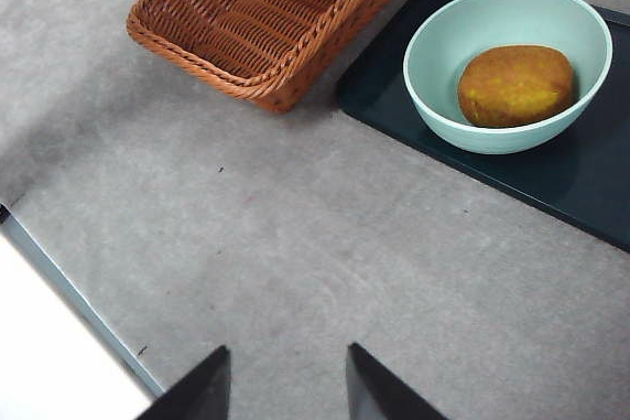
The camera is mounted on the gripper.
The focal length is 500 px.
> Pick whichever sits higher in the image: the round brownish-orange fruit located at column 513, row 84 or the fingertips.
The round brownish-orange fruit located at column 513, row 84.
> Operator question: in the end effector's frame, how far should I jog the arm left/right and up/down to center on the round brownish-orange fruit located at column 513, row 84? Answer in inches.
Right: 5.5 in, up: 2.0 in.
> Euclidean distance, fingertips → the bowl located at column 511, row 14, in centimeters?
32.5 cm.
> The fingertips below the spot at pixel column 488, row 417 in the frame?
No.
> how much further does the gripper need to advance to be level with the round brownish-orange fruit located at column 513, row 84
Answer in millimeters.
219 mm.
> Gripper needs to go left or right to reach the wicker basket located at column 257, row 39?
Left.
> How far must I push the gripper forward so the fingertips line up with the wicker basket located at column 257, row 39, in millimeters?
387 mm.
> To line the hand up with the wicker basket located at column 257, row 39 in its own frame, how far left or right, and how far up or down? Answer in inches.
Left: 1.1 in, up: 3.2 in.
